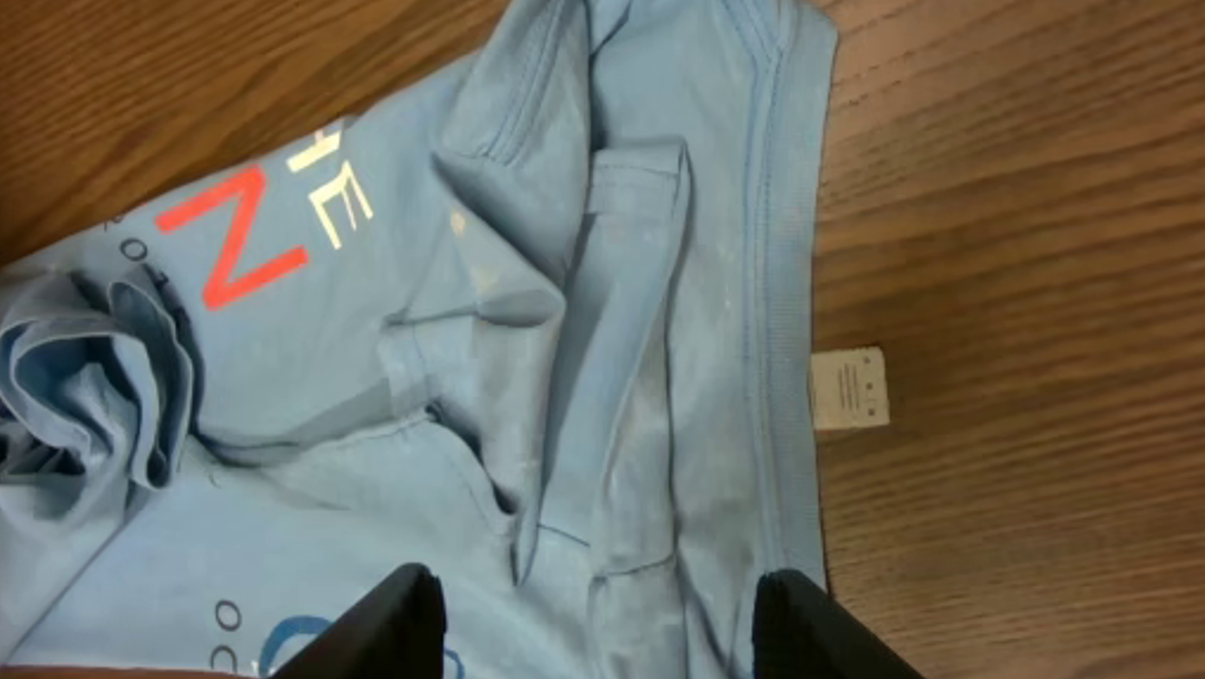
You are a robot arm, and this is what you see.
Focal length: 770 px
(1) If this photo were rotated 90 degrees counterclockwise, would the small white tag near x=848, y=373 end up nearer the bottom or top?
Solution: top
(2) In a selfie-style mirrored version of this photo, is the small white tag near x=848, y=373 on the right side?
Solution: no
